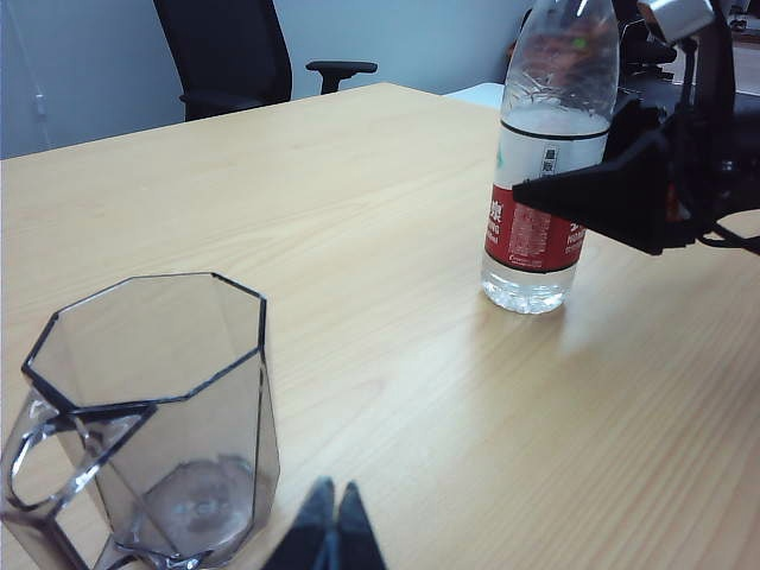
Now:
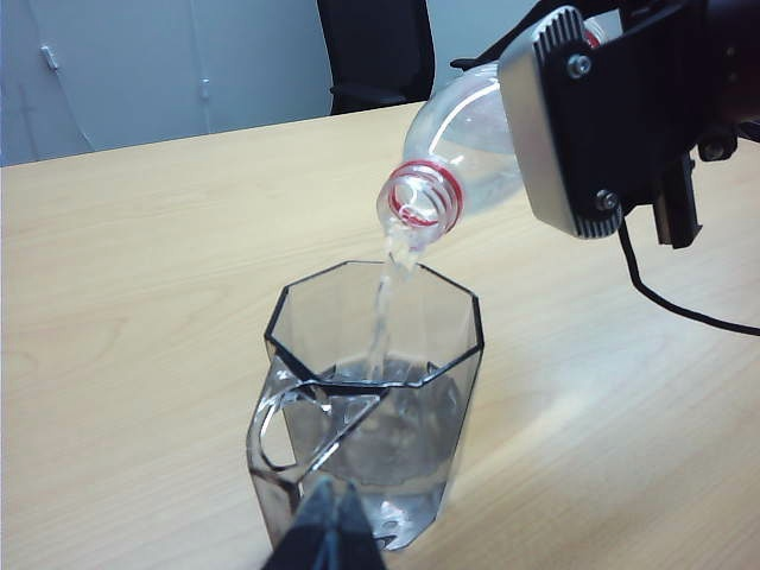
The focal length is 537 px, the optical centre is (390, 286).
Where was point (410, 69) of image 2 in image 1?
[265, 73]
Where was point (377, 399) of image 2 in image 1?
[138, 419]
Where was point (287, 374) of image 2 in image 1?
[44, 406]
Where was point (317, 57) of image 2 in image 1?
[165, 64]
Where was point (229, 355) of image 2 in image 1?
hidden
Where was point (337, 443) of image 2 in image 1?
[94, 470]
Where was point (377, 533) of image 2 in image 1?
[188, 551]
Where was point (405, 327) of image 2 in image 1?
[208, 337]
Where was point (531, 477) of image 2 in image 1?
[360, 465]
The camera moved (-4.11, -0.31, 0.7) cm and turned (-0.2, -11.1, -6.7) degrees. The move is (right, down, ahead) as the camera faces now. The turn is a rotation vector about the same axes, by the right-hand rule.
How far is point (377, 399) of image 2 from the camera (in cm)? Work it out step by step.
In image 1: (138, 419)
Lens distortion: small
Corrected for the turn = (138, 419) rotated by (0.2, 11.1, 6.7) degrees = (243, 386)
Parallax in x = 243 - 377 = -134 px
Pixels from centre = 243 - 390 = -147 px
Depth = (focal length * move right - pixels from centre * move ahead) / parallax = (537 * (-4.11) - (-147) * 0.7) / (-134) = (-2207.07 - (-102.9)) / (-134) = -2104.17 / (-134) = 15.7 cm
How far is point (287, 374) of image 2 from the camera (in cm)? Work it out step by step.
In image 1: (44, 406)
Lens distortion: small
Corrected for the turn = (44, 406) rotated by (0.2, 11.1, 6.7) degrees = (166, 361)
Parallax in x = 166 - 287 = -121 px
Pixels from centre = 166 - 390 = -224 px
Depth = (focal length * move right - pixels from centre * move ahead) / parallax = (537 * (-4.11) - (-224) * 0.7) / (-121) = (-2207.07 - (-156.8)) / (-121) = -2050.27 / (-121) = 16.9 cm
